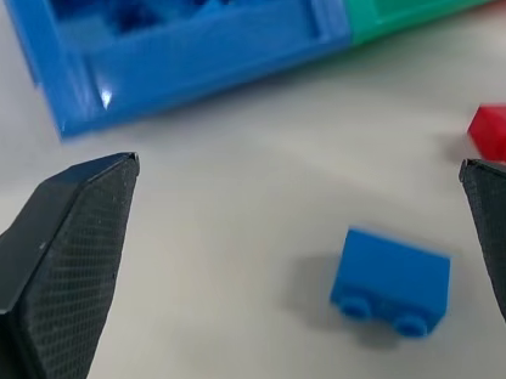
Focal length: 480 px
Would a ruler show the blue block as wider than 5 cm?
No

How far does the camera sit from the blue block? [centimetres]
13.5 cm from the camera.

